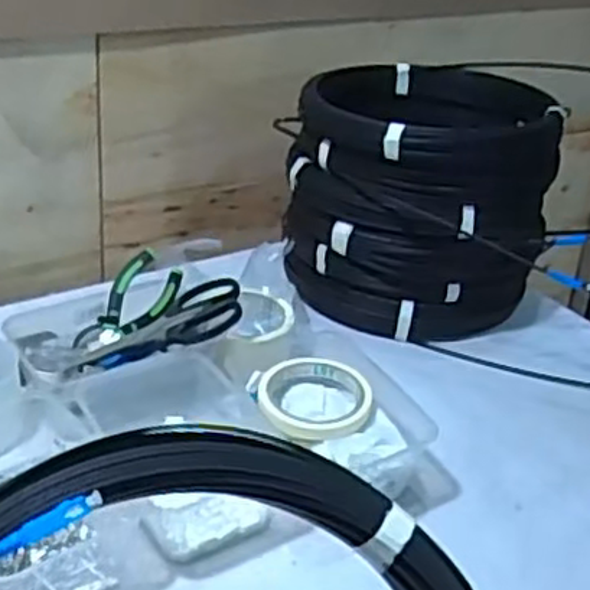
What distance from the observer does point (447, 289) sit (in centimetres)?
92.6

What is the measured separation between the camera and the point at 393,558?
15.33 inches

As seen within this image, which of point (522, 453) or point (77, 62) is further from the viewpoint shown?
point (77, 62)

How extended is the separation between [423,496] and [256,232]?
55.9 cm

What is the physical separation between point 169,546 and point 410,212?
0.389 meters

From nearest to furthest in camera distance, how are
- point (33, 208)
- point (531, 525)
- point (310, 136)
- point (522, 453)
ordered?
point (531, 525) < point (522, 453) < point (310, 136) < point (33, 208)

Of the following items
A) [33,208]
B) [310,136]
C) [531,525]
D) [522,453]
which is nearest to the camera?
[531,525]

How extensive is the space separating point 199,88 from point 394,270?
372 mm

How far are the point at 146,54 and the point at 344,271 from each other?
0.361 meters

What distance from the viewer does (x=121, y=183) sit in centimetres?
111.1

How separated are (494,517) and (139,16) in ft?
2.195

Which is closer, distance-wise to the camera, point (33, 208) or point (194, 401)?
point (194, 401)

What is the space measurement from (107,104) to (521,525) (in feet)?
2.160

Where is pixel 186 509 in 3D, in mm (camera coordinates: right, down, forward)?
(-81, 161, 687)

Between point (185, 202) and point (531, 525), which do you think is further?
point (185, 202)

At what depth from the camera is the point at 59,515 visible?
35.9 centimetres

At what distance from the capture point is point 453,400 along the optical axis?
0.858m

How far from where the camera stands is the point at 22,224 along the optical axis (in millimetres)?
1067

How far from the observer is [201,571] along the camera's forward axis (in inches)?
26.60

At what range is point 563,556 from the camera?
0.700 metres

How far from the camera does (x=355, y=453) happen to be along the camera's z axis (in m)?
0.711

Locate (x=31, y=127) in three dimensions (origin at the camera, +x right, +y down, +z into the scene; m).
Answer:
(-0.291, -0.185, 1.022)

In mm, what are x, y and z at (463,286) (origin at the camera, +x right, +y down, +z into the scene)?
(173, -9, 924)
